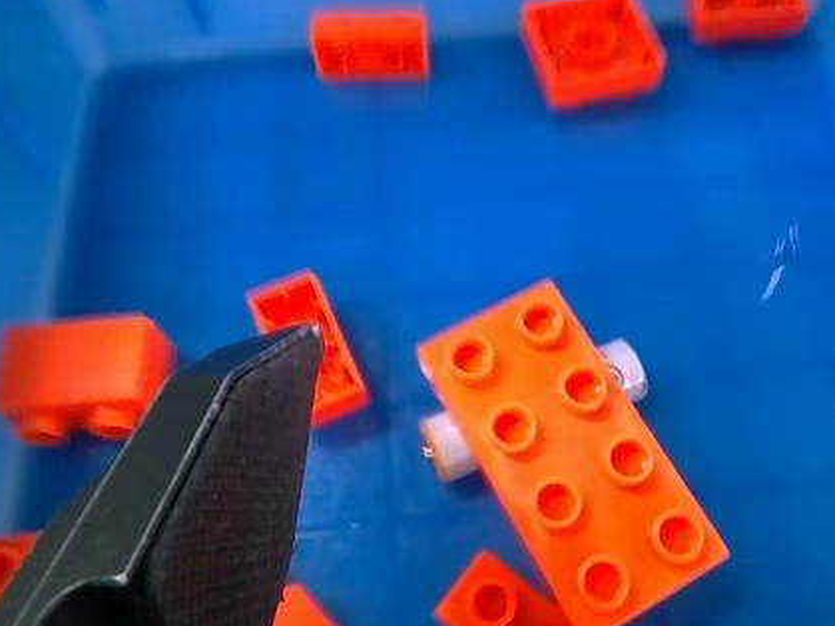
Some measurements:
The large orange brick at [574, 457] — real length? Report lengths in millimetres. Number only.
65
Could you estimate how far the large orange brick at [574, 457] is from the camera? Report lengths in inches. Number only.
5.9
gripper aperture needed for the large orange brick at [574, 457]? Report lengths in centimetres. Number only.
3.2
